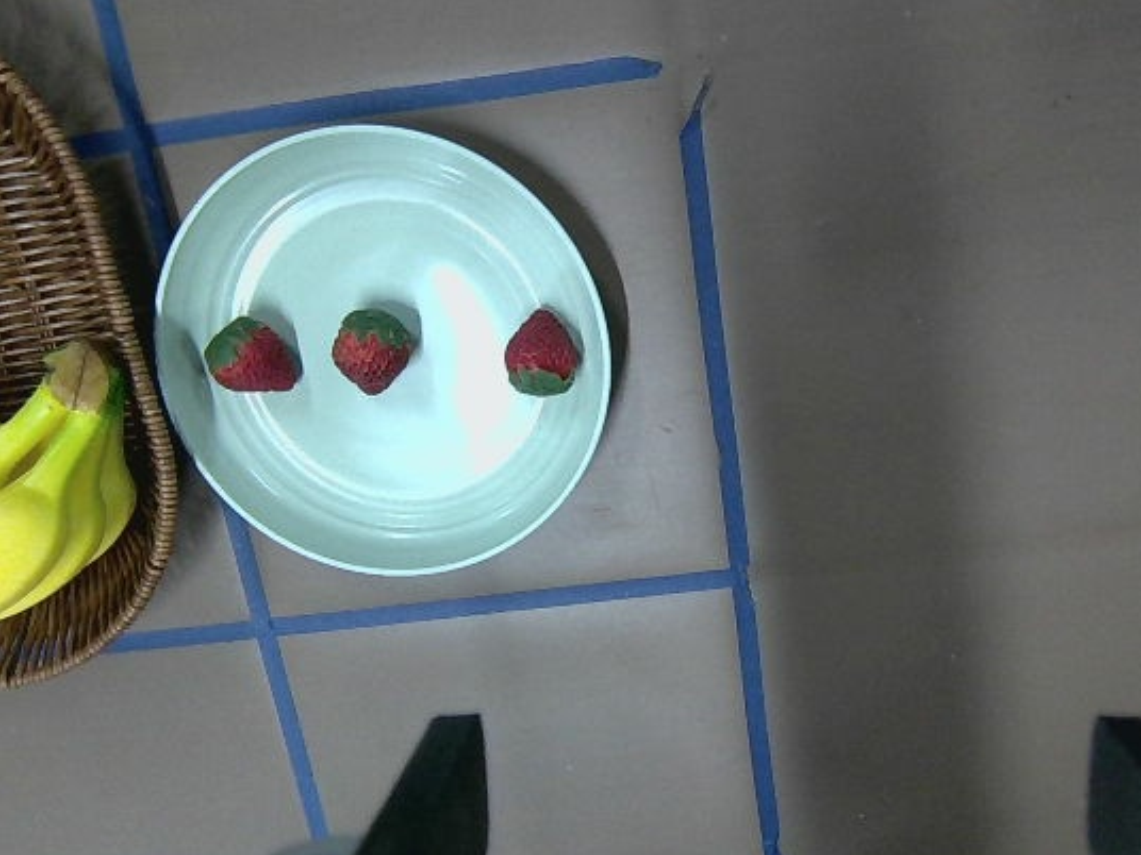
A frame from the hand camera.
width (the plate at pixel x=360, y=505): 0.196 meters
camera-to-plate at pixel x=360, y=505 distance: 0.458 meters
